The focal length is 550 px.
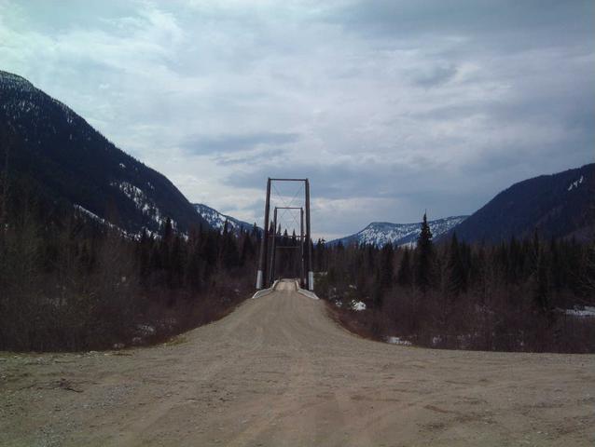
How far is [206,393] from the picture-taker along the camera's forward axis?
8.47m

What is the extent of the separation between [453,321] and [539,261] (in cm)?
1442

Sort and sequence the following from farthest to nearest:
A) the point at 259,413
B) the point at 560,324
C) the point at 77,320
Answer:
the point at 560,324
the point at 77,320
the point at 259,413

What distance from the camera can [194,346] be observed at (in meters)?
15.6

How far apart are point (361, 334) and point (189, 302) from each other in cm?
2796

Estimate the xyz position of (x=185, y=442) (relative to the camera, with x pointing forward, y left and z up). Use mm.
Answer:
(5934, 1213, -2370)

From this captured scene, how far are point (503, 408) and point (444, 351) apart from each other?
8479 millimetres

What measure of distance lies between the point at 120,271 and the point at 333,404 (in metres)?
29.6

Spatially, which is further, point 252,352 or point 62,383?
point 252,352

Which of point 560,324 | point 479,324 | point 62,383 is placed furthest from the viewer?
point 560,324

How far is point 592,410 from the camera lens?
752 cm

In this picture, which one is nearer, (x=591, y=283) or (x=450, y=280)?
(x=591, y=283)

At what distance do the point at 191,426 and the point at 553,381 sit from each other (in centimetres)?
676

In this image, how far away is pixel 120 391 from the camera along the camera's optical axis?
8.42 m

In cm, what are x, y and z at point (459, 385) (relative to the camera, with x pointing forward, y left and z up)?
(952, -280, -280)

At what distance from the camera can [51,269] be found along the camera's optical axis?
38531 mm

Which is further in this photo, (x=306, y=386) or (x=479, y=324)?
(x=479, y=324)

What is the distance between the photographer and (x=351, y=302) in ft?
172

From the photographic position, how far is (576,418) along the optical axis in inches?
279

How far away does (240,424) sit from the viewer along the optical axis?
6.68 meters

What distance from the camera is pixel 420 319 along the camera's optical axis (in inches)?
1545

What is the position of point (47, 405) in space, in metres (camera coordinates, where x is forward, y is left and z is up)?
(7.42, 3.38, -2.46)

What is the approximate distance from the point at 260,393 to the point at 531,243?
256ft
